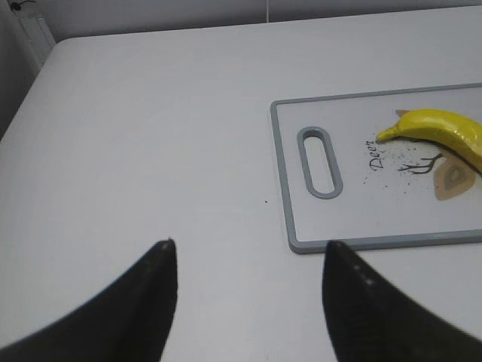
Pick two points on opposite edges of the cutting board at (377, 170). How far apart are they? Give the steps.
Actual size ≈ 20.6 cm
Endpoints: (279, 178), (465, 163)
Size in pixels = √((465 - 279)² + (178 - 163)²) = 187 px
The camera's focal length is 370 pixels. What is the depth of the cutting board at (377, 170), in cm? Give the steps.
Distance = focal length × actual size / size in pixels = 370 × 20.6 / 187 = 40.8 cm
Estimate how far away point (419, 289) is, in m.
0.34
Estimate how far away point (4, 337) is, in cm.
33.9
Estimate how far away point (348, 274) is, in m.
0.10
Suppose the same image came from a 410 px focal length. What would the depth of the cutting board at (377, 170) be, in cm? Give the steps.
Distance = focal length × actual size / size in pixels = 410 × 20.6 / 187 = 45.2 cm
